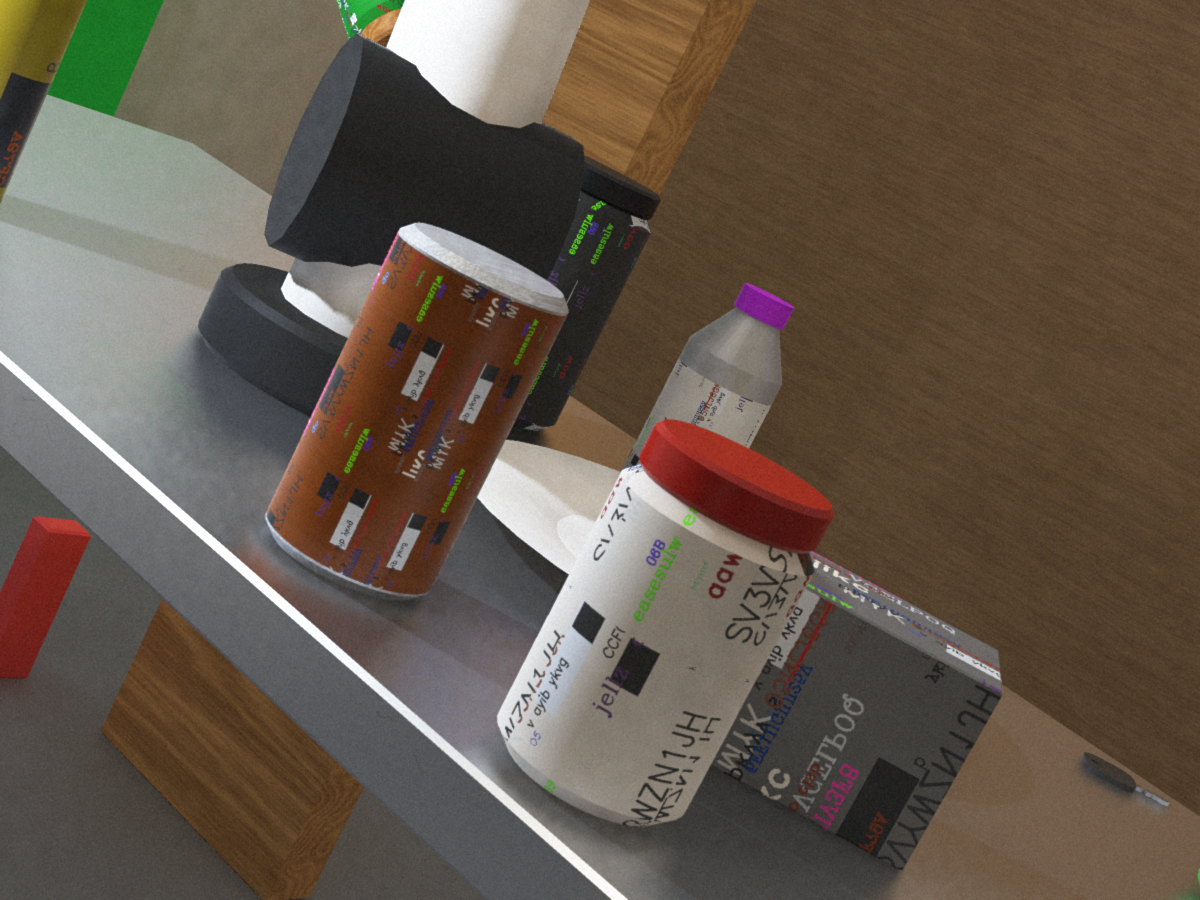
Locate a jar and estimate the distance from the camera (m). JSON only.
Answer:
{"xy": [663, 625], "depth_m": 0.539}

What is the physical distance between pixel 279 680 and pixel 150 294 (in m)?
0.366

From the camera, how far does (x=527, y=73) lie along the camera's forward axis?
0.858m

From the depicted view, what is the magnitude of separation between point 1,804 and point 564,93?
43.66 inches

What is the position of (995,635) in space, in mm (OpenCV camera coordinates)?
(868, 407, 4046)

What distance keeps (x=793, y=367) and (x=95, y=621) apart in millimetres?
1953

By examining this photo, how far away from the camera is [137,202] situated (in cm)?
111.3

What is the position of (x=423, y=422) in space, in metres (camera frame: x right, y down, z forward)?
(-0.060, -0.009, 0.627)

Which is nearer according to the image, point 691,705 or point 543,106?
point 691,705

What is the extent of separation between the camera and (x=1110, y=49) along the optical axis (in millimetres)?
4003

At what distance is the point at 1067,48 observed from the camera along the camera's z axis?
4.051m

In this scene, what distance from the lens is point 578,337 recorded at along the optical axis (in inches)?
40.04

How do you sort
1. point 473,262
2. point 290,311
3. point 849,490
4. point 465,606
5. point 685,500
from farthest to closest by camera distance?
point 849,490
point 290,311
point 465,606
point 473,262
point 685,500

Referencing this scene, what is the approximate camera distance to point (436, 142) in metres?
0.831

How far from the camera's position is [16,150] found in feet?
2.959

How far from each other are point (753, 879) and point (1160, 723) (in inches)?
137.95

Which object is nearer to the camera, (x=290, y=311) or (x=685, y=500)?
(x=685, y=500)

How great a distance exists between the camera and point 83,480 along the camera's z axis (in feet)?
2.191
